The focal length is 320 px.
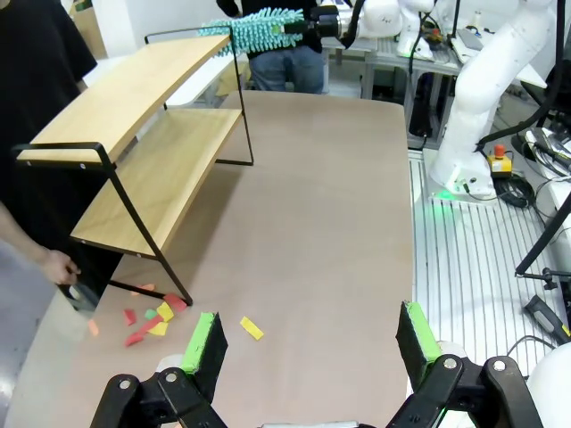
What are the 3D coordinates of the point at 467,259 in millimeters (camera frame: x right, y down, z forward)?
(468, 104, 761)

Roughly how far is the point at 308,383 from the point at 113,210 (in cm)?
43.4

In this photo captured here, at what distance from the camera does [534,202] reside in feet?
2.797

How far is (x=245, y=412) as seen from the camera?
1.431 ft

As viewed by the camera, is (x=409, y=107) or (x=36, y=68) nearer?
(x=36, y=68)

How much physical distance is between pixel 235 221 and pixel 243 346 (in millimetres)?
279

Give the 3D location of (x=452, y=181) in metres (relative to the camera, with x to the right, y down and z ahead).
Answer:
(0.493, -0.115, 0.889)

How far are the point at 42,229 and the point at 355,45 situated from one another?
1.740 meters

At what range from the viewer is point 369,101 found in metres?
1.019

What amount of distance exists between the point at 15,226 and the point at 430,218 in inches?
43.39

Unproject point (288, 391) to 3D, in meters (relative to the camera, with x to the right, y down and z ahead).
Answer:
(-0.001, 0.269, 0.457)

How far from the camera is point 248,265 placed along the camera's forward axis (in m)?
0.618

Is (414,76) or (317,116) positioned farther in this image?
(414,76)

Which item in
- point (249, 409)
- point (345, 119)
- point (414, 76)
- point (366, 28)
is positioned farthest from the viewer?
point (414, 76)

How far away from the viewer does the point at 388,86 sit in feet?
7.864

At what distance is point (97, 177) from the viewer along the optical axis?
74.9cm

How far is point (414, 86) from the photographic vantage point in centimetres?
185.9

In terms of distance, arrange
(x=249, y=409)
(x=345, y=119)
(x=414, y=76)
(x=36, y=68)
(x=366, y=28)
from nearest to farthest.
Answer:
1. (x=249, y=409)
2. (x=36, y=68)
3. (x=366, y=28)
4. (x=345, y=119)
5. (x=414, y=76)

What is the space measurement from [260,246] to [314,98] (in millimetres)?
621

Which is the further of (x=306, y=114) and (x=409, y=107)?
(x=409, y=107)

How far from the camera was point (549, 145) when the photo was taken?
33.94 inches

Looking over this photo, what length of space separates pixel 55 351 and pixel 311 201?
150.2cm

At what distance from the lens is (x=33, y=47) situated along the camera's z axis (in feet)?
1.481
